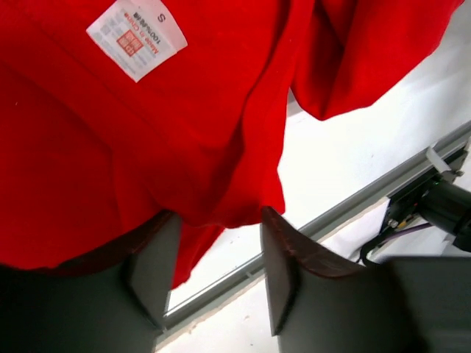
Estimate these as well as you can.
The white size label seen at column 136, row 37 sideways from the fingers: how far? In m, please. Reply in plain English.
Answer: Centering the tool tip on the white size label seen at column 136, row 37 calls for a sideways translation of 0.032 metres to the left.
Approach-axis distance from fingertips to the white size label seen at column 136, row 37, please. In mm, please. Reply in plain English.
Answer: The remaining forward travel before the fingers are even with the white size label seen at column 136, row 37 is 33 millimetres.
